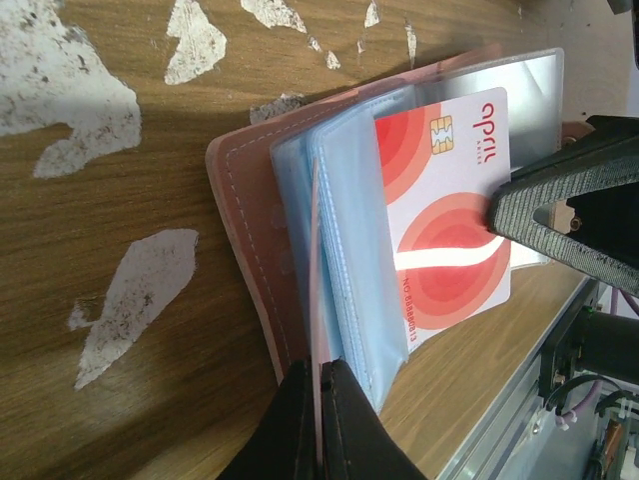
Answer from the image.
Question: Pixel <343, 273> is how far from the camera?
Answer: 0.104 meters.

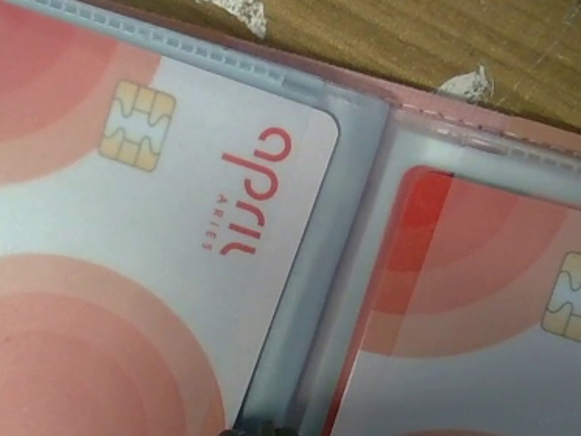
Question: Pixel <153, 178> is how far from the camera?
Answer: 0.086 meters.

